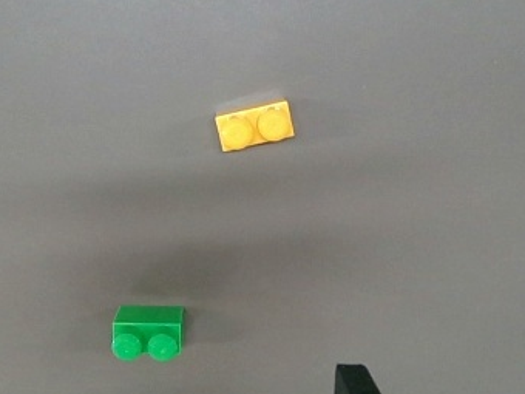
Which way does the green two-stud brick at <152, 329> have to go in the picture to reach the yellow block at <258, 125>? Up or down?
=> up
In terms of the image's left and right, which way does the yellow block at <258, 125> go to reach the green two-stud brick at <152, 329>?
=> left
